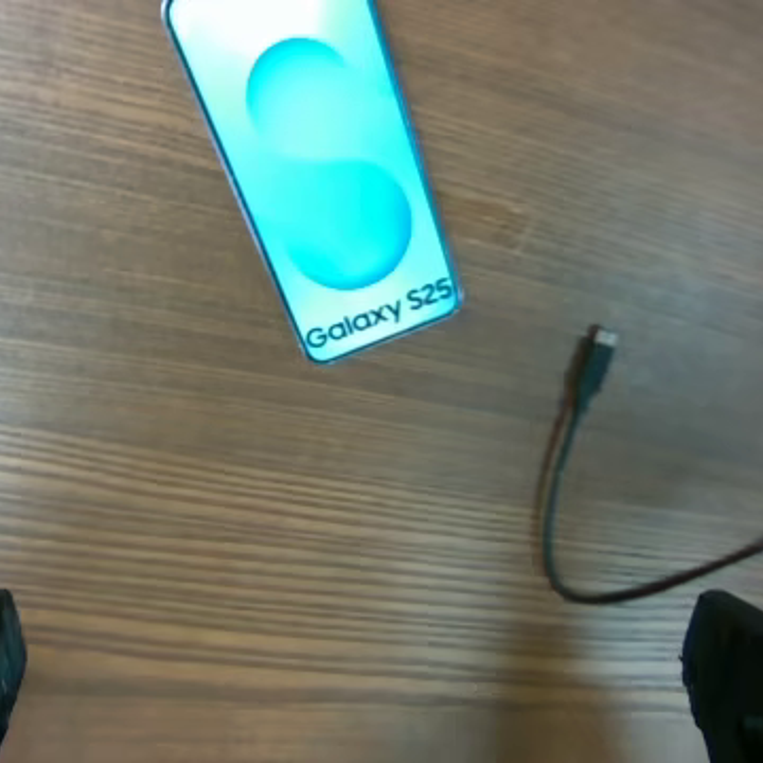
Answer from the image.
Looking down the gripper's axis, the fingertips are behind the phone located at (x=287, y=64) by 19 cm.
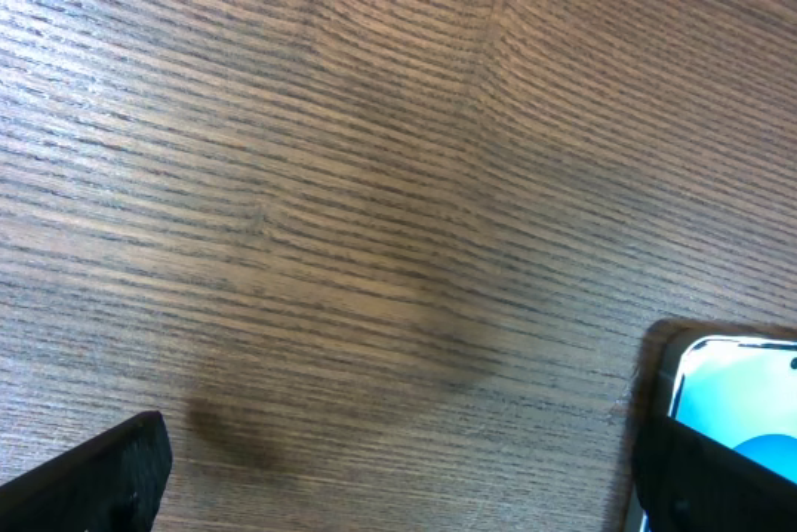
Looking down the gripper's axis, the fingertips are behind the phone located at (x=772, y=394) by 3 cm.
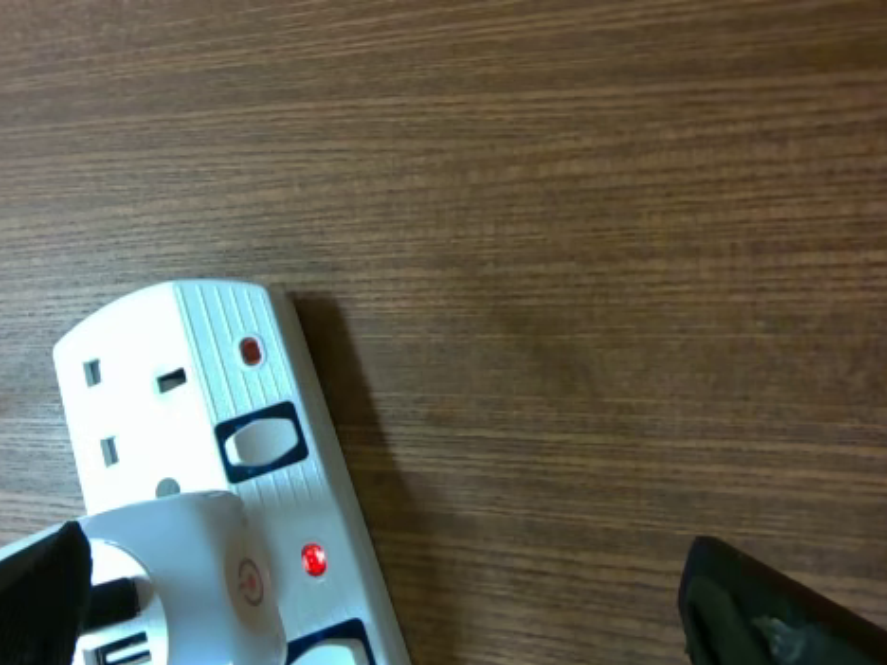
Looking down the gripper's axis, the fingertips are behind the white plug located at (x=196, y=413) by 6 cm.
